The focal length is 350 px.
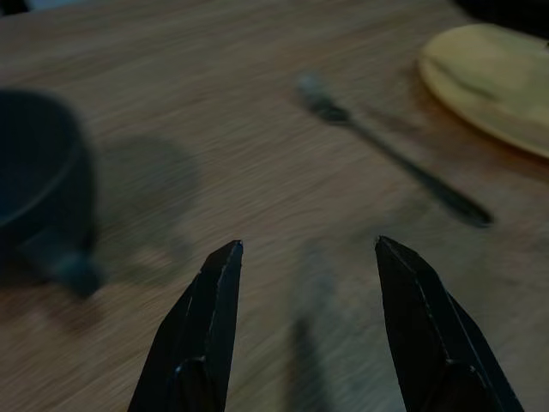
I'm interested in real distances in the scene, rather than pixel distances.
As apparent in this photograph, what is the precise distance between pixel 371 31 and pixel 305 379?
1.144 ft

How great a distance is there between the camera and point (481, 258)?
0.181 metres

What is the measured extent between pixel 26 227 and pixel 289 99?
20.3cm

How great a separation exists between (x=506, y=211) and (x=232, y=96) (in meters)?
0.203

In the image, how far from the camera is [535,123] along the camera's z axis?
25.0 cm

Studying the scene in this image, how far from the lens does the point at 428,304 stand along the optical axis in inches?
2.94

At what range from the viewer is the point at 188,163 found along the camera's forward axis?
0.723 feet

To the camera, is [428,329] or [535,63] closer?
[428,329]

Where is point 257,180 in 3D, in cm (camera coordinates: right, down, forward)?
(-1.2, -1.5, 21.3)

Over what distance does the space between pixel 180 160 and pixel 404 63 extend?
0.750ft

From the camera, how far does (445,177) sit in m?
0.220

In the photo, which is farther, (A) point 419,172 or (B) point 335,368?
(A) point 419,172

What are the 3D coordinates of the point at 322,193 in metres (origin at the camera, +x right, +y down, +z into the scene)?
(0.027, -0.007, 0.207)

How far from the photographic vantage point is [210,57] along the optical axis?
31.5cm

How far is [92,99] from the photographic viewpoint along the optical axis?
263mm

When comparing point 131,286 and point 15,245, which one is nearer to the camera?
point 15,245

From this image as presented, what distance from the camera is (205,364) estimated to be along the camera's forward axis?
0.065 m

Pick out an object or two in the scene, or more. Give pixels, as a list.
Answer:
- cup (34,190)
